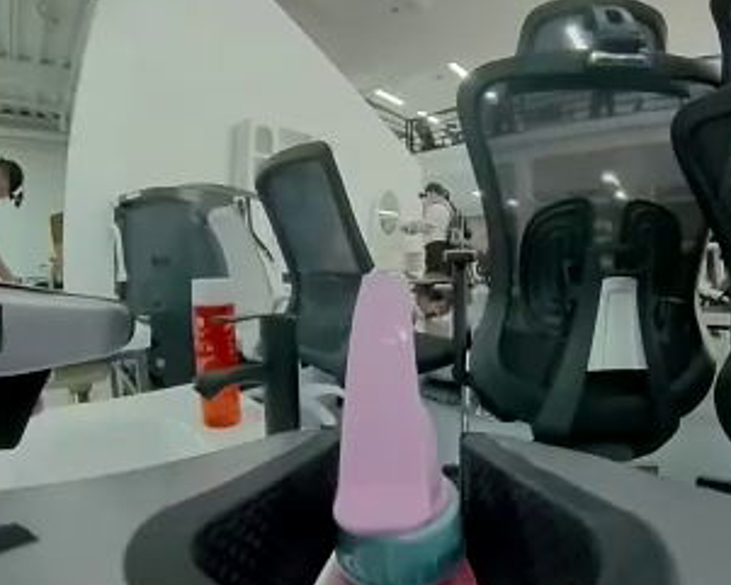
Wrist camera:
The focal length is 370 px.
<question>Please tell me the depth of the point at column 219, row 217 as seen from the camera.</question>
<answer>Approximately 1.33 metres</answer>
<question>What's the camera's distance to the point at column 151, row 260?</question>
<answer>Approximately 1.54 metres</answer>
<question>The point at column 448, row 120 — depth?</question>
<answer>Approximately 6.16 metres</answer>
<question>Find the depth of the point at column 635, row 290.</question>
<answer>Approximately 0.51 metres</answer>
<question>Depth of the point at column 149, row 299 from the viewer?</question>
<answer>Approximately 1.54 metres</answer>
<question>Can you estimate how far the point at column 149, row 299 is from the point at column 244, row 93?</question>
<answer>Approximately 2.14 metres</answer>
<question>How far from the camera would you say the point at column 212, row 416 is?</question>
<answer>Approximately 0.51 metres</answer>
